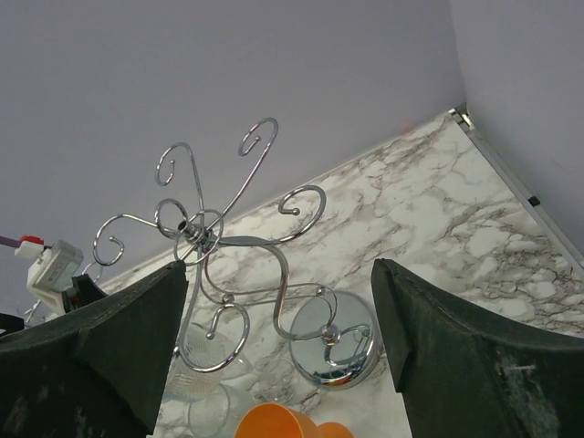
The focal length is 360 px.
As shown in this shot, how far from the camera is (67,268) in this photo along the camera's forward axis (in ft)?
1.10

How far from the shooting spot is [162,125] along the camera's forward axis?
2.024 ft

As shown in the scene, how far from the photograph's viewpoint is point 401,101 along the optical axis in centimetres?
66.0

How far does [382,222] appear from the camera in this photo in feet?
2.04

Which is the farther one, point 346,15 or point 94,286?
point 346,15

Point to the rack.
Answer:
(214, 232)

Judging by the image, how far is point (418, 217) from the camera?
1.942 feet

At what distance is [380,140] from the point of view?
0.72 metres

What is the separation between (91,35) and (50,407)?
569 mm

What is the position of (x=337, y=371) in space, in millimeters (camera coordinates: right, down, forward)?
(60, 213, 506)

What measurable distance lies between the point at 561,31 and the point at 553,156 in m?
0.17

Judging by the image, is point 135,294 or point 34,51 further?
point 34,51

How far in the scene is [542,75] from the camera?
402mm

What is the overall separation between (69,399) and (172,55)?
1.828 ft

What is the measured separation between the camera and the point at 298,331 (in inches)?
22.79

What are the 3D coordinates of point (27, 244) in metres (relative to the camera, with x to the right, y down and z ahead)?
(-0.257, 0.022, 0.339)

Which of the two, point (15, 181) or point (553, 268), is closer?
point (553, 268)

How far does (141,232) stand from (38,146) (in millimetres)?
268
